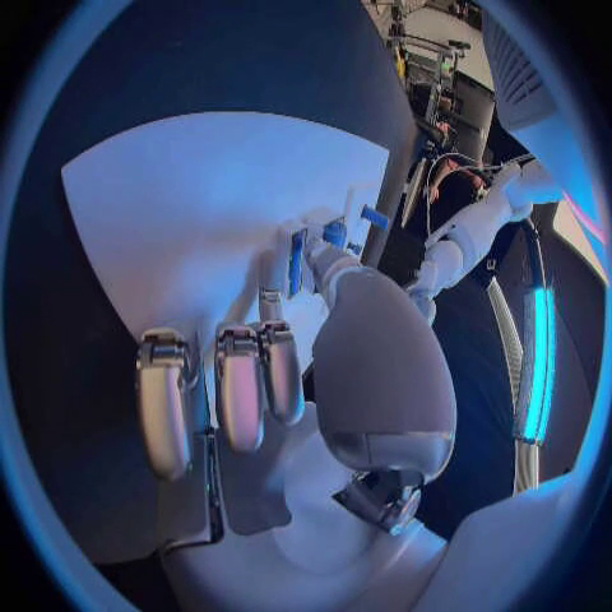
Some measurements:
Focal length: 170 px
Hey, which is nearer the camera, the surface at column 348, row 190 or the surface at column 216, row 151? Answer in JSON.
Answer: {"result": "surface at column 216, row 151"}
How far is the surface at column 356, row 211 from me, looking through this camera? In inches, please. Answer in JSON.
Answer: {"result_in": 9.2}
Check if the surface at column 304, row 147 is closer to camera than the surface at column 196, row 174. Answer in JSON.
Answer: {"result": false}
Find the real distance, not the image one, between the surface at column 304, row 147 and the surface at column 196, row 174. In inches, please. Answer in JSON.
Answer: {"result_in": 3.2}
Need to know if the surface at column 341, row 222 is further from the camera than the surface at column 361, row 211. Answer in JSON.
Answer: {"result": false}
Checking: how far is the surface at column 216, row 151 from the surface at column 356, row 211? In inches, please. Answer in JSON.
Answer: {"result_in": 8.4}
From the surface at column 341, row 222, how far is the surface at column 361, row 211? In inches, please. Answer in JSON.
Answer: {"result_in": 4.7}
